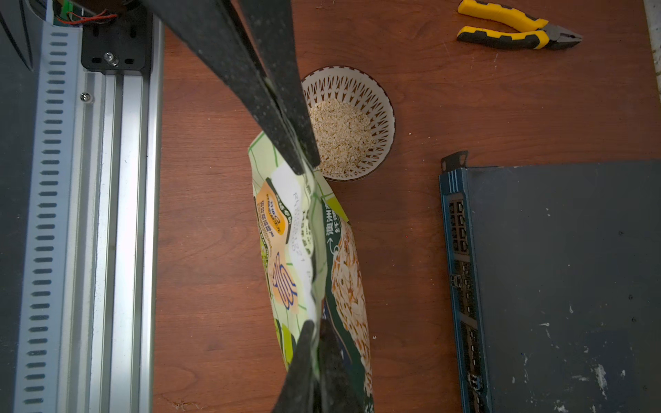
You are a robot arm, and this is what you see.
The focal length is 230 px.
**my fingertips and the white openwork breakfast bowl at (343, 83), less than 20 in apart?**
Yep

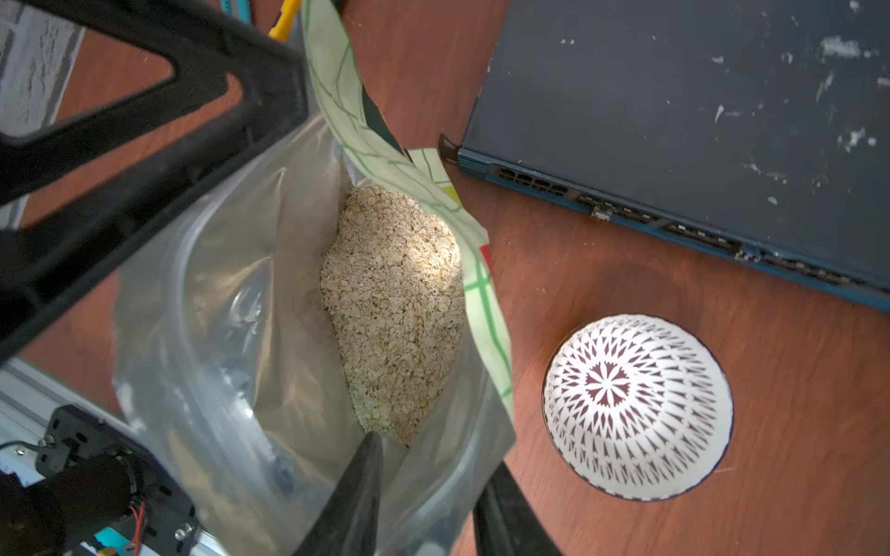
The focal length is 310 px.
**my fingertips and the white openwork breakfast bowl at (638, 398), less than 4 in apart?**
Nope

